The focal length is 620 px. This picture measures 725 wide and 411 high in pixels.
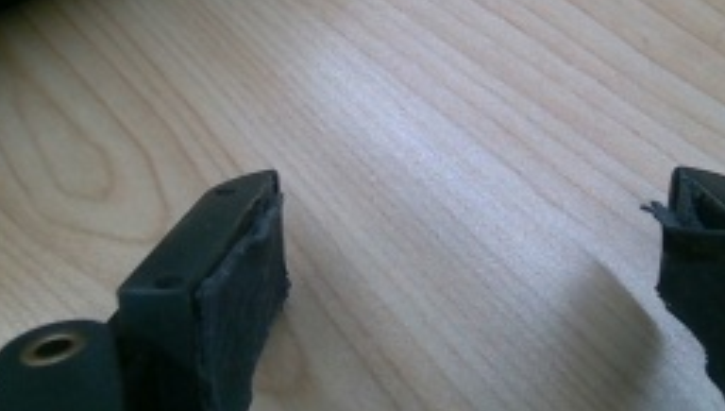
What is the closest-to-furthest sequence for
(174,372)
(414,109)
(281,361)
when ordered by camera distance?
(174,372) → (281,361) → (414,109)

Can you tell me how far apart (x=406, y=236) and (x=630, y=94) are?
59mm

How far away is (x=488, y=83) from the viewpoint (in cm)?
12.7

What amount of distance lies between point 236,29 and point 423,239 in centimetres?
6.1

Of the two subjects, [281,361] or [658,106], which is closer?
[281,361]

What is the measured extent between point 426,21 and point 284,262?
6.3 cm

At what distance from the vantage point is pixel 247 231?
0.255 feet

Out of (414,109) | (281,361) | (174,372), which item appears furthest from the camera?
(414,109)

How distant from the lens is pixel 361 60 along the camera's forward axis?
0.129m

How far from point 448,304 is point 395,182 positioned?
0.083 feet

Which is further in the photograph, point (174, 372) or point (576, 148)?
point (576, 148)

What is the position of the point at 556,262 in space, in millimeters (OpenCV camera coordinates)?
(35, 10, 110)

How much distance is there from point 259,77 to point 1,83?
49 mm

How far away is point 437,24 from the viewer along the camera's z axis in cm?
13.3

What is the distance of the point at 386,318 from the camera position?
0.348 feet

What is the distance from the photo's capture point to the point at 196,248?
7.0 centimetres

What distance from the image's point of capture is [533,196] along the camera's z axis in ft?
0.379

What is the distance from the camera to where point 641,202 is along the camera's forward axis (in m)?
0.115

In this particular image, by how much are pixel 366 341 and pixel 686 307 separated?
50mm

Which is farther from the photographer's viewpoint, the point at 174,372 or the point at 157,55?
the point at 157,55

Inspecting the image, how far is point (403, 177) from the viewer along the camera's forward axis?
0.117m

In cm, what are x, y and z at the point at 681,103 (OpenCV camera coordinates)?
(6.8, -2.2, 12.5)

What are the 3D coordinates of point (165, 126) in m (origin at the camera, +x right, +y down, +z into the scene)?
(-0.037, -0.015, 0.122)
